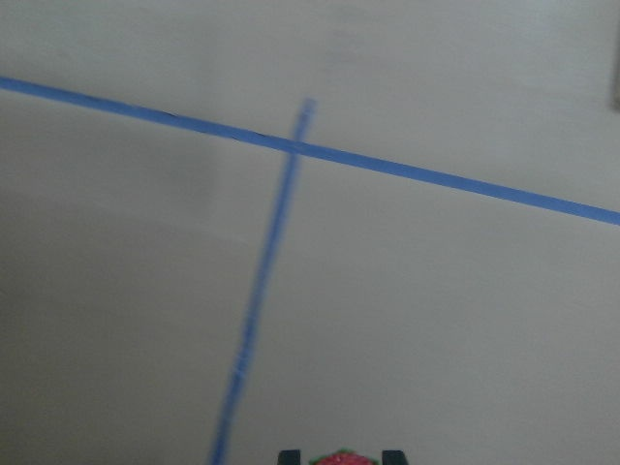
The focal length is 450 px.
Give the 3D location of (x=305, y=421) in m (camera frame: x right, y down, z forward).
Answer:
(-0.004, 0.144, 0.348)

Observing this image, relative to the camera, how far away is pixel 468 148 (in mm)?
355

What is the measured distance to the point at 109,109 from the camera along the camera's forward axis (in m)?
0.350

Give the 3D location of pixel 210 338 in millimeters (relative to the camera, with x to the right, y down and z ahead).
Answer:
(-77, 80, 348)

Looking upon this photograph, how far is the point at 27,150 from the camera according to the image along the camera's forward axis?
34.9 cm

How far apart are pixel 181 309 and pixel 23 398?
138mm

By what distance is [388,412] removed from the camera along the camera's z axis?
34.9 cm

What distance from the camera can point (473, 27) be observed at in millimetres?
358

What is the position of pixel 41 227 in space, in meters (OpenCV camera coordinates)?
(-0.208, -0.006, 0.347)

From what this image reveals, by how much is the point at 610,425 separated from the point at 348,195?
0.275m

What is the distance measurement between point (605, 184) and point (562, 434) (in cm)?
20.0

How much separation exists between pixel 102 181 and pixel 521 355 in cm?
35.4

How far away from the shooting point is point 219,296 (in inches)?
13.74

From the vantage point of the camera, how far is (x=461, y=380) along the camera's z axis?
1.152 ft

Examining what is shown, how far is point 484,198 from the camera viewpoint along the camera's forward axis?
0.355 metres

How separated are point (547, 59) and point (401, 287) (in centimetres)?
21.6

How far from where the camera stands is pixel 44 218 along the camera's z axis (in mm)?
348

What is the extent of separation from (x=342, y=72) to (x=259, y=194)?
0.117 meters
